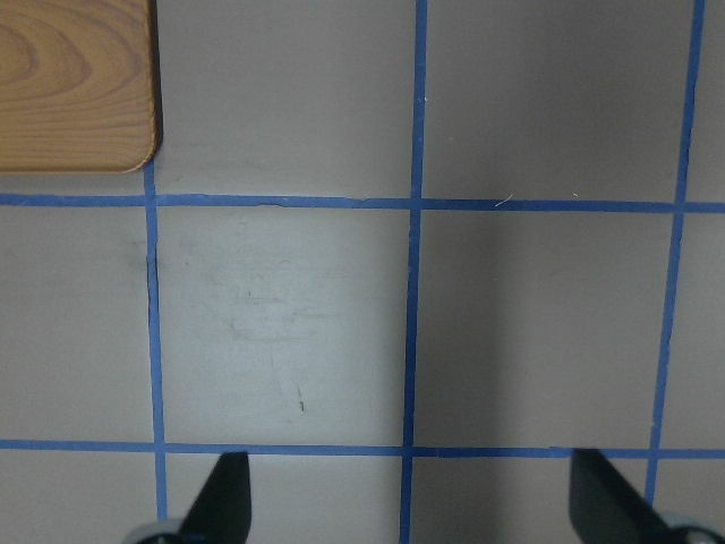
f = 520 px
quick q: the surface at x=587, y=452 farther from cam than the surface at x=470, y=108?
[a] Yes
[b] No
b
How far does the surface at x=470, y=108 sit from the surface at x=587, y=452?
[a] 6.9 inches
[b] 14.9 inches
b
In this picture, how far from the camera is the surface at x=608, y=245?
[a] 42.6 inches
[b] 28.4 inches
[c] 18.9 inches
c
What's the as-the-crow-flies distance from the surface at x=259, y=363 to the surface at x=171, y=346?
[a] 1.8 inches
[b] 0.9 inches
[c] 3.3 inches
c
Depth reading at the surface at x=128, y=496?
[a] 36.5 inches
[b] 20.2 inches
b
